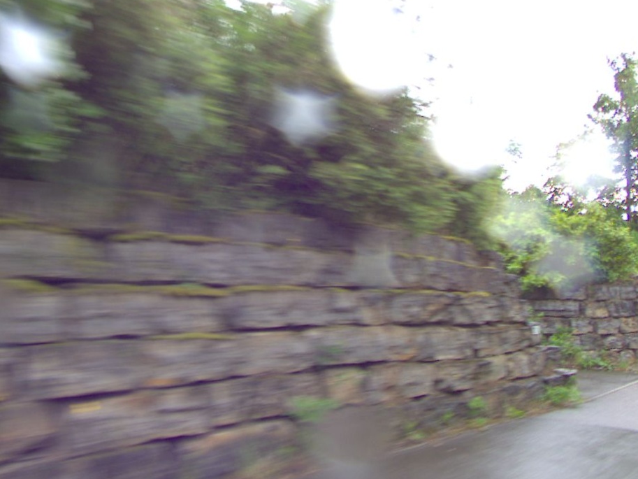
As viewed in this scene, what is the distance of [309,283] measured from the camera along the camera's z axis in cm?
644

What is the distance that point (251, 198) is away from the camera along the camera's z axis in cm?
657

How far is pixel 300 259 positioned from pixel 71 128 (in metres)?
2.58

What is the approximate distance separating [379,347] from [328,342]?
3.00ft

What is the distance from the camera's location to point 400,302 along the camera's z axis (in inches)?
300

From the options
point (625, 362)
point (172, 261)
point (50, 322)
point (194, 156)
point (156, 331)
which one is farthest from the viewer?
point (625, 362)

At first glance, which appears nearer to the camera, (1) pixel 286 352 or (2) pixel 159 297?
(2) pixel 159 297

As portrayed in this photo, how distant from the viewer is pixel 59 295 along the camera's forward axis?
424cm

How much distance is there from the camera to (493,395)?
8815 millimetres

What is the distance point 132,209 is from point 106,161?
0.60 m

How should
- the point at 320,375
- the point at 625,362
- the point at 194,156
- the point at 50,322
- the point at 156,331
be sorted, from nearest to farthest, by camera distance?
the point at 50,322, the point at 156,331, the point at 194,156, the point at 320,375, the point at 625,362

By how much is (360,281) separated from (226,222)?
182 cm

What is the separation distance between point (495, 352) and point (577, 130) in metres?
22.4

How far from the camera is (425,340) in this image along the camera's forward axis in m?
8.03

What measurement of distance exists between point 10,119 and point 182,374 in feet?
6.76

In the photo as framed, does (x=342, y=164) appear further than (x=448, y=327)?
No

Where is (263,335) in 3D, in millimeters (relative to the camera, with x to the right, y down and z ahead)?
(-466, 765, 5757)

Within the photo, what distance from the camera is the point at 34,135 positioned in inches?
161

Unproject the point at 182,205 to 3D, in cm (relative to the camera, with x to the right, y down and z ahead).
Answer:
(-111, -27, 561)

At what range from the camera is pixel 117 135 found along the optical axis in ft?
18.1

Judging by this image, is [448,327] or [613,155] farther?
[613,155]

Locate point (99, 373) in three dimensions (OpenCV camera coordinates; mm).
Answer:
(-1425, 838, 4336)

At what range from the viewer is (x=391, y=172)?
6.75 m
